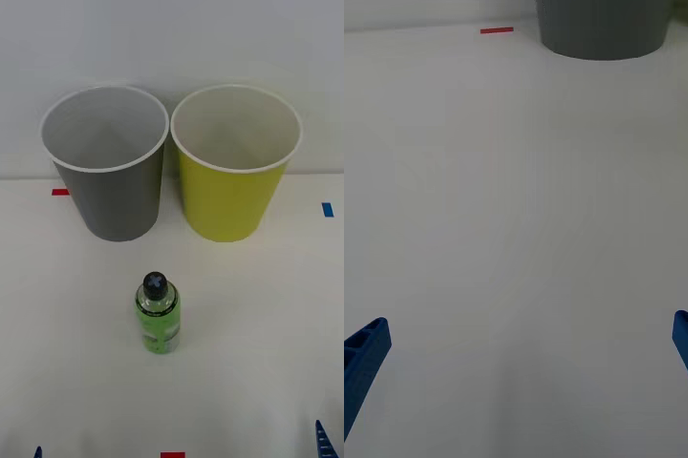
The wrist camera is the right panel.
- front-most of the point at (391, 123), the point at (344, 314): the point at (344, 314)
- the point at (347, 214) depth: 26.8 centimetres
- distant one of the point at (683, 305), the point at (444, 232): the point at (444, 232)
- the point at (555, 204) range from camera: 25.6 centimetres
